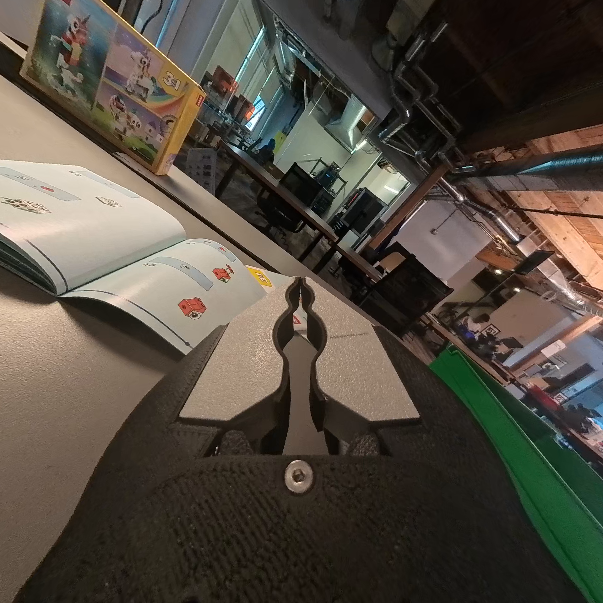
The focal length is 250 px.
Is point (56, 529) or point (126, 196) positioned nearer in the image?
point (56, 529)

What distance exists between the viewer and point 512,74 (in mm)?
3001

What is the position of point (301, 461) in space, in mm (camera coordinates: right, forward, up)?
(0, 53, -33)

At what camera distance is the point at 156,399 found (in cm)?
7.0

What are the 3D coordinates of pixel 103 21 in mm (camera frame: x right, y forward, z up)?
(-252, 322, 357)

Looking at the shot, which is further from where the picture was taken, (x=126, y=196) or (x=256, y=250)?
(x=256, y=250)

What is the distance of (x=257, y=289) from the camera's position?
31.1 centimetres

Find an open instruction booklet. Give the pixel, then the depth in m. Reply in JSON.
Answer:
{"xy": [98, 235], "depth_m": 0.188}

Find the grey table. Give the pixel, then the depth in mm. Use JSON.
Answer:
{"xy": [65, 391], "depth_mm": 118}

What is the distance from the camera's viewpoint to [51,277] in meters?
0.144

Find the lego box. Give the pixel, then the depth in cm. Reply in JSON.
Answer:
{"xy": [111, 81], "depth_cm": 34.8}

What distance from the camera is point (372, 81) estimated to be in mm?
3974

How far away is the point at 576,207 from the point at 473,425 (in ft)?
18.474

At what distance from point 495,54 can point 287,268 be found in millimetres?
4282

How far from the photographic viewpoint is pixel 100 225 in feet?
0.646

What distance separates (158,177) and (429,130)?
5627 millimetres

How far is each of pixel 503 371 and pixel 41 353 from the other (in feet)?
19.857

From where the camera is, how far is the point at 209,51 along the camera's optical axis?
13.304 ft

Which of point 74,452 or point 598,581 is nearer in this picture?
point 74,452

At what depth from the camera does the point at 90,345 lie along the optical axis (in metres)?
0.141
